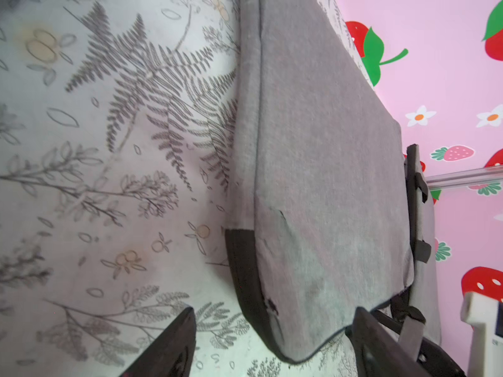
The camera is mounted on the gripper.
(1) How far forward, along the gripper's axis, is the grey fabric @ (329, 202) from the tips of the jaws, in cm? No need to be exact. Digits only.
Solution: 10
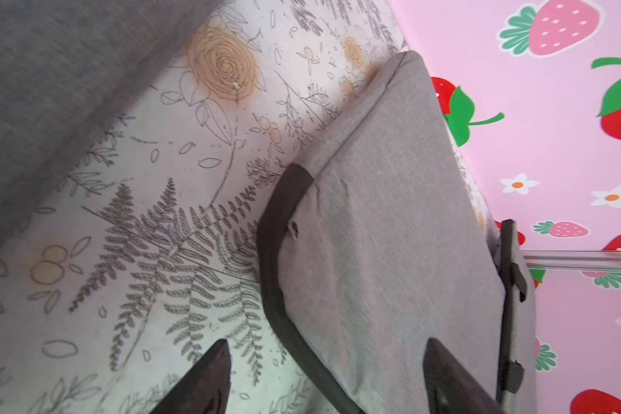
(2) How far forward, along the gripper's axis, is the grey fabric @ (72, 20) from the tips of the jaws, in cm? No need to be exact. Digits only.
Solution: 4
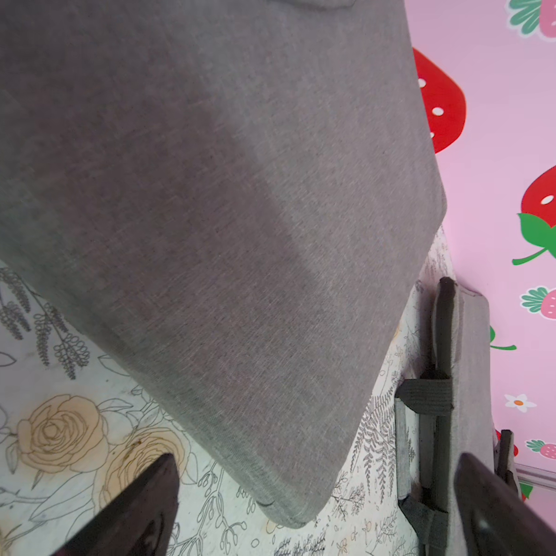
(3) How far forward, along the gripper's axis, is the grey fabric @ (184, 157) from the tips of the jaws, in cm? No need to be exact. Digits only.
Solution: 7
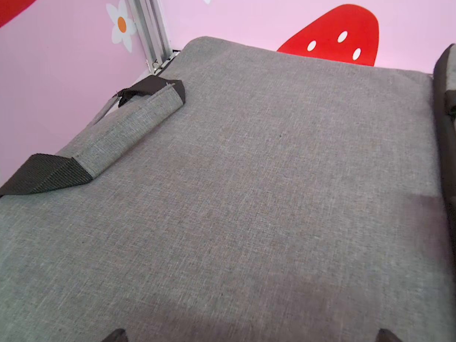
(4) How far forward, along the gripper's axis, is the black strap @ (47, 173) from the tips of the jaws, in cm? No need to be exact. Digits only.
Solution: 10
